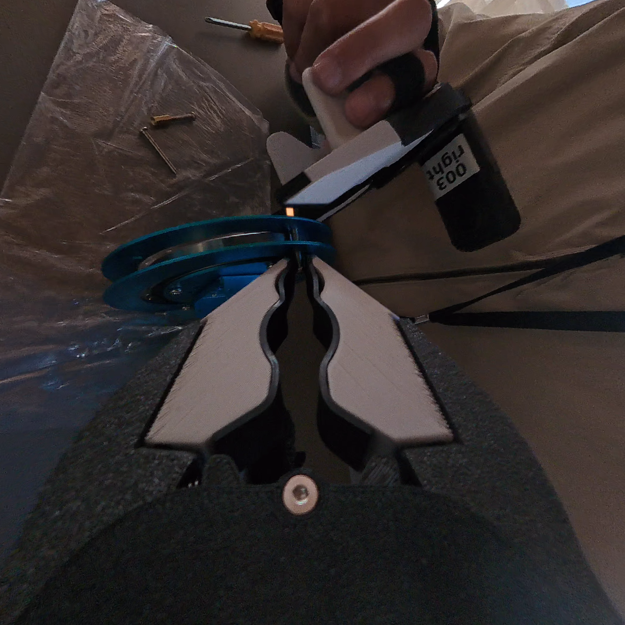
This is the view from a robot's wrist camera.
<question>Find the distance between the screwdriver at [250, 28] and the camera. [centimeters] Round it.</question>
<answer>34</answer>
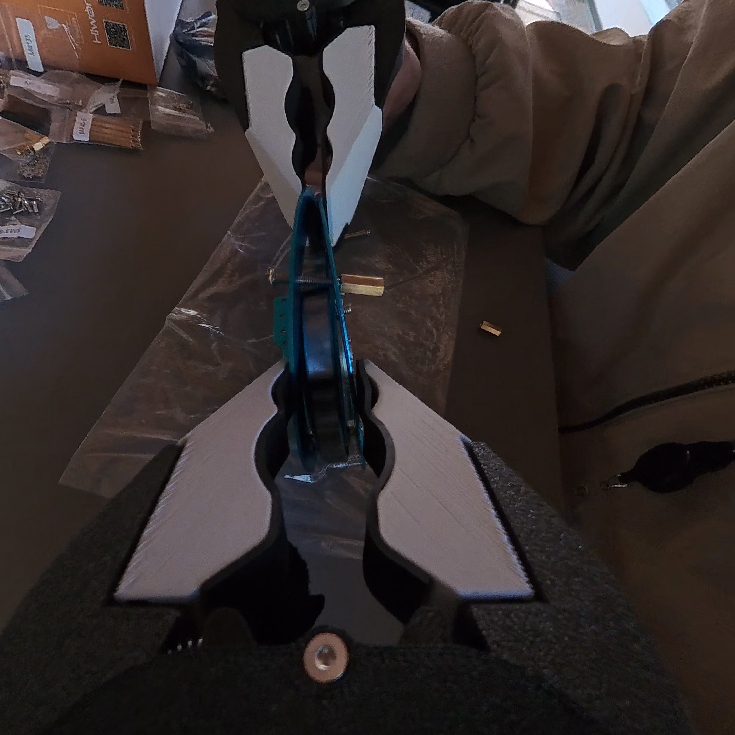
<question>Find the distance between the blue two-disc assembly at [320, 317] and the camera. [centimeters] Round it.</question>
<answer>14</answer>
